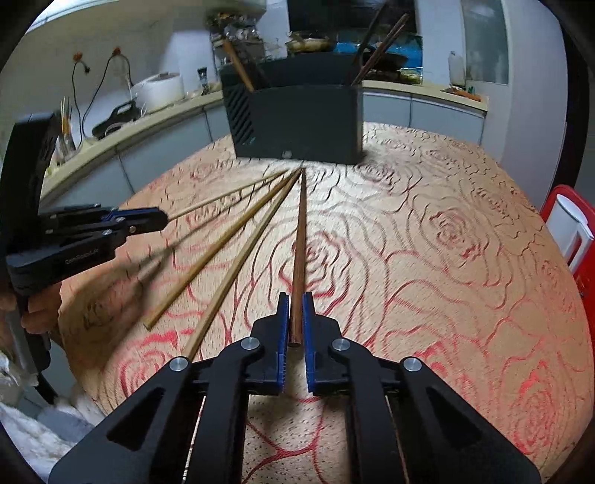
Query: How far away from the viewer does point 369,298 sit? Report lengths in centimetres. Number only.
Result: 14.4
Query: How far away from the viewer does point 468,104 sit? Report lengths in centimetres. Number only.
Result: 66.7
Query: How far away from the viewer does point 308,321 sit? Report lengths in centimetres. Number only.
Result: 8.9
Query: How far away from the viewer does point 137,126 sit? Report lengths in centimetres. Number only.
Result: 53.6
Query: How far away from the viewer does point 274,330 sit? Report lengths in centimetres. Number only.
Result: 8.3
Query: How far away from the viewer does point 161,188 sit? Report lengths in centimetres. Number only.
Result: 32.1
